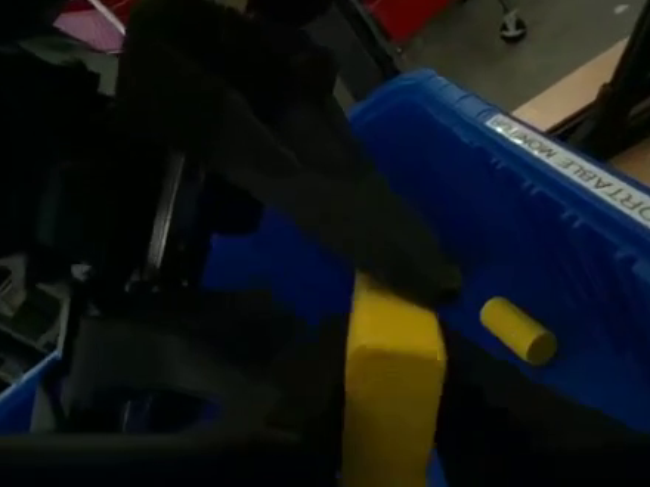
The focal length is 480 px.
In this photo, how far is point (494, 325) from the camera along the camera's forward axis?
0.38 metres

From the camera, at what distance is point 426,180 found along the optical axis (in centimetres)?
41.1

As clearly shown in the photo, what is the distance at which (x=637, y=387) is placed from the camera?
28.9 centimetres

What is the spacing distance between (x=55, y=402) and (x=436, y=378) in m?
0.12

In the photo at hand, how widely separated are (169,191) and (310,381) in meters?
0.08

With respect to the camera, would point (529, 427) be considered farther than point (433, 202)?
No

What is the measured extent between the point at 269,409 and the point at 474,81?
2.55 meters

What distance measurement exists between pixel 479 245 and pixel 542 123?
9.10 inches

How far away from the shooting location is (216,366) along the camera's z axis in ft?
0.38

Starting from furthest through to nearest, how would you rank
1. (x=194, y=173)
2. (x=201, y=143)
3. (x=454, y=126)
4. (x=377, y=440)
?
(x=454, y=126), (x=194, y=173), (x=201, y=143), (x=377, y=440)

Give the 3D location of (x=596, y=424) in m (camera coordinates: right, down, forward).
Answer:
(0.034, 0.023, 0.058)

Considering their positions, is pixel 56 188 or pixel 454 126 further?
pixel 454 126

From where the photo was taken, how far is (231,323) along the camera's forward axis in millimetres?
125

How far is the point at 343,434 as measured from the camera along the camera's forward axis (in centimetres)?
8.1

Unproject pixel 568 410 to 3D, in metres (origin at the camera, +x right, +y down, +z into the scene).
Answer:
(0.033, 0.022, 0.062)

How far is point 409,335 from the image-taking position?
0.08 metres

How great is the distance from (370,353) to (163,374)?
0.226 ft

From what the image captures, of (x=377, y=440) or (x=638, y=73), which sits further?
(x=638, y=73)

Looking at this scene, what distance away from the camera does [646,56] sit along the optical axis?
16.54 inches

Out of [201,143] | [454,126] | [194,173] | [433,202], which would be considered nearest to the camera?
[201,143]

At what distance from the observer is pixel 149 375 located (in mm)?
123

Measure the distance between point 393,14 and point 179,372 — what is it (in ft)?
8.28

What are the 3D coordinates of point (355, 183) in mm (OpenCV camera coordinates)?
(6, -12, 98)
